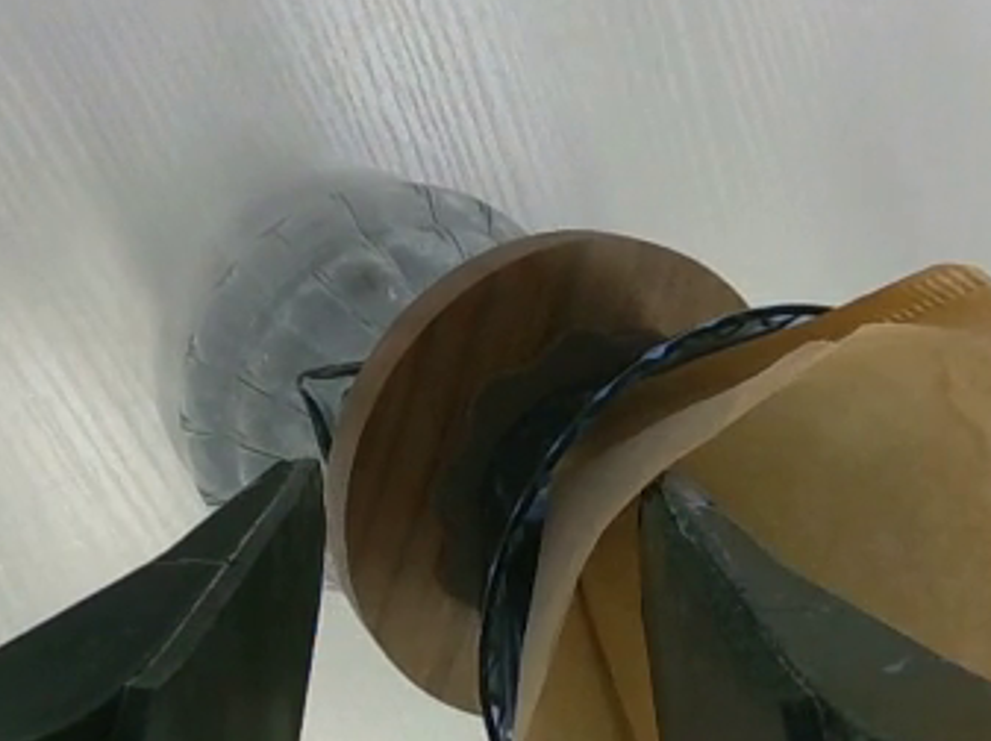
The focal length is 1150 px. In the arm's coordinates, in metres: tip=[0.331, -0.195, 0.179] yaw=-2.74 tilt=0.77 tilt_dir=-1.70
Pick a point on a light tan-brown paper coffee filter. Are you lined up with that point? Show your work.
Light tan-brown paper coffee filter: at (901, 442)
Where the gripper would land if lowered vertically: (353, 415)
Offset right in the picture ≈ 0.065 m
Offset up in the picture ≈ 0.002 m
Picture right, in the arm's axes = (cos(yaw), sin(yaw)) = (cos(-2.74), sin(-2.74)) = (-0.920, -0.391)
Picture up, in the arm's axes = (-sin(yaw), cos(yaw)) = (0.391, -0.920)
Move = offset right * picture right + offset up * picture up = 0.065 * (-0.920, -0.391) + 0.002 * (0.391, -0.920) = (-0.059, -0.027) m
New position = tip + move = (0.331, -0.195) + (-0.059, -0.027) = (0.272, -0.222) m
Distance to move = sqrt((-0.059)^2 + (-0.027)^2) = 0.065 m
Lined up (within 0.02 m)? 0.065 >= 0.02, so no
